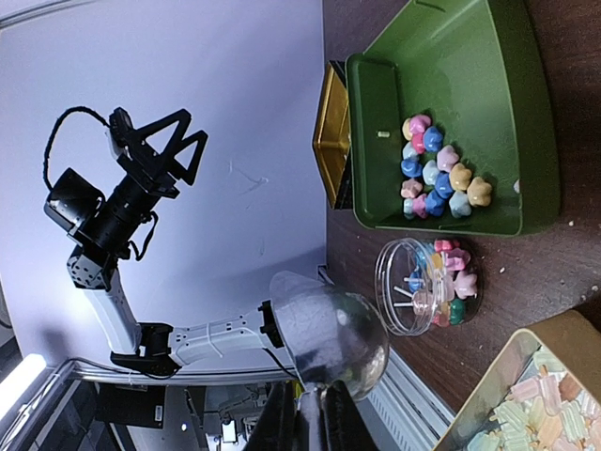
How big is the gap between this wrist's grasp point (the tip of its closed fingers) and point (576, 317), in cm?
16.1

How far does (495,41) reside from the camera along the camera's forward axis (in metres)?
0.184

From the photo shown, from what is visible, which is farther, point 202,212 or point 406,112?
point 202,212

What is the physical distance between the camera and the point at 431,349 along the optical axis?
0.303 meters

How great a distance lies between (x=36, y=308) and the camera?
640mm

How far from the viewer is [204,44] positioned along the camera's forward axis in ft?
2.124

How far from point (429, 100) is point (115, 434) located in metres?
4.516

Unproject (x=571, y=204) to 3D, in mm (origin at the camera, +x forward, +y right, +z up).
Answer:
(145, 160, 11)

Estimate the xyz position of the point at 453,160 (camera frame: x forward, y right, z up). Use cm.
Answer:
(24.7, 12.6, 5.3)

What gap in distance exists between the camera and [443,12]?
21.6cm

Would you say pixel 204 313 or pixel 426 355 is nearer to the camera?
pixel 426 355

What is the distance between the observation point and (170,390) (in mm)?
856

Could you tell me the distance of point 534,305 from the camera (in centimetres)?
17.4

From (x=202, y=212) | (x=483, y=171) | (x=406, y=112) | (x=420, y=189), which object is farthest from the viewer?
(x=202, y=212)

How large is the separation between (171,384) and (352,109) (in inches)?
31.52

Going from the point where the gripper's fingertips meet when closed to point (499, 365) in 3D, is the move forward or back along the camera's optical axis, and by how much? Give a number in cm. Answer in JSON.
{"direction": "forward", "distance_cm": 6.3}

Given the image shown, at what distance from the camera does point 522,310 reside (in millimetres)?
185

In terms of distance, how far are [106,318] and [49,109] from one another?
22.29 inches

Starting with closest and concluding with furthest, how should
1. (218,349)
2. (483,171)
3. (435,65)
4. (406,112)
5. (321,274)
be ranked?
(483,171)
(435,65)
(406,112)
(218,349)
(321,274)

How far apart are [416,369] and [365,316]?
279 mm

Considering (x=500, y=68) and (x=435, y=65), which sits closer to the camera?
(x=500, y=68)

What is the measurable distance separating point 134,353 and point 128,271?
27.4 cm

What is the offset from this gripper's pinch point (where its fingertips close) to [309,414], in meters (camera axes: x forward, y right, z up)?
(-0.017, 0.000, 0.003)

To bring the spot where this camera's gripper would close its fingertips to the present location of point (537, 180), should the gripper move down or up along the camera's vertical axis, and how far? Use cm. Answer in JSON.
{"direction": "up", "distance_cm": 7.8}

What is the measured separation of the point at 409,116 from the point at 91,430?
420.0 cm

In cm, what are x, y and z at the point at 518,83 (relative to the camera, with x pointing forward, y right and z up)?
(13.9, 12.0, 7.9)

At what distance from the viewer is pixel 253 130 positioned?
70.1 centimetres
